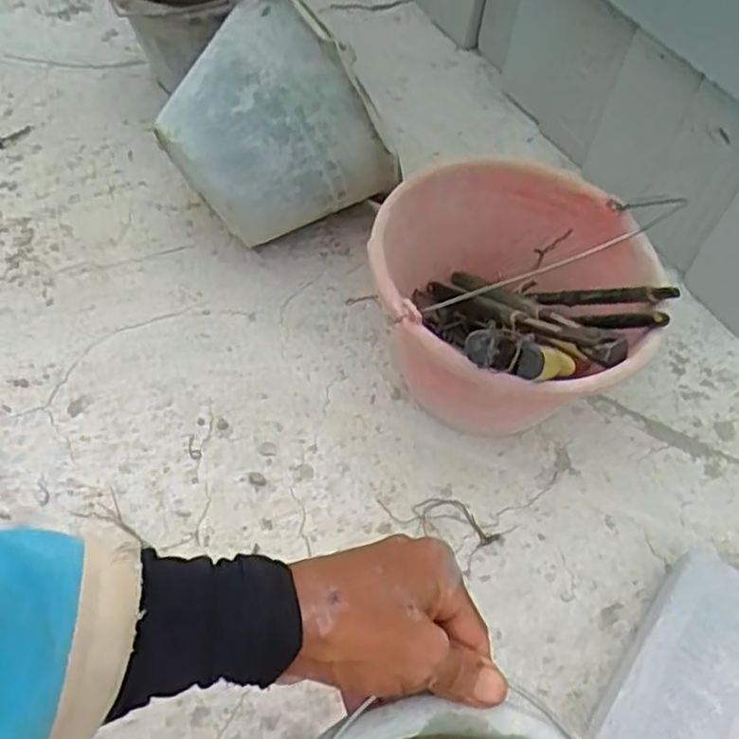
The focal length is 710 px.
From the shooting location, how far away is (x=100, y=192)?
83.2 centimetres

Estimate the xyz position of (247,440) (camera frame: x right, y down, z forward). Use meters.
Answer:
(-0.111, 0.065, 0.650)

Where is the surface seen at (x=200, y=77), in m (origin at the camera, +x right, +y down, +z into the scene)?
(-0.175, -0.302, 0.735)

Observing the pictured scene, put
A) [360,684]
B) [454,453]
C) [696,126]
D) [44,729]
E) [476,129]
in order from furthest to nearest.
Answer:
[476,129], [696,126], [454,453], [360,684], [44,729]

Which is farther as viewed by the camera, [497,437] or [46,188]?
[46,188]

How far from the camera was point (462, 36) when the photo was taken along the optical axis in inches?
43.69

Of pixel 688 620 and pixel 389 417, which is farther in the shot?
pixel 389 417

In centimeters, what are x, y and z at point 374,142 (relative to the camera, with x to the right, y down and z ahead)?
(0.5, -22.2, 69.5)

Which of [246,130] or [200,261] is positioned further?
[200,261]

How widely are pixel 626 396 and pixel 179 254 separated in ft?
1.623

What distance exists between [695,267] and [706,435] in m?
0.200

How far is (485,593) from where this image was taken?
58.5 cm

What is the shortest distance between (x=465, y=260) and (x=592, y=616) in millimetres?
361

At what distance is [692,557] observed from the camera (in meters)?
0.579

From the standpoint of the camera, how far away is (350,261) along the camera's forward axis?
2.623 ft

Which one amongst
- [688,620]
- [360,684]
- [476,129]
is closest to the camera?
[360,684]

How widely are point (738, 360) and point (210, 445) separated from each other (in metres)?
0.548

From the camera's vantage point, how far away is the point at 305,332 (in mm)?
734

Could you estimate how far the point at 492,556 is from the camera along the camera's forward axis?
0.602 meters

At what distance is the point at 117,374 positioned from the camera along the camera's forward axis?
679 mm

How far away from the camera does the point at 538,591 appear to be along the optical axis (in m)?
0.587

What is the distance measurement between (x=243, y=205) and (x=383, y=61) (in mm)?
502

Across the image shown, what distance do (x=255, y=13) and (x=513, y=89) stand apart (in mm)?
478
